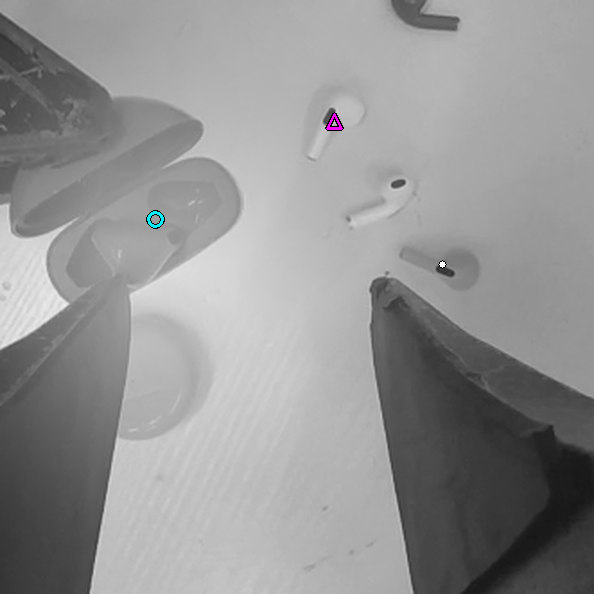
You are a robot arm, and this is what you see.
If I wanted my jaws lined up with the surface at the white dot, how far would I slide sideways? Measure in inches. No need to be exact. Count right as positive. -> 3
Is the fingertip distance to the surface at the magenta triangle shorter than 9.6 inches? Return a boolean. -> true
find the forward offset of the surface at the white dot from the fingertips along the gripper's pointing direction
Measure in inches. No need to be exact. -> 3
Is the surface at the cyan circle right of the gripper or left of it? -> left
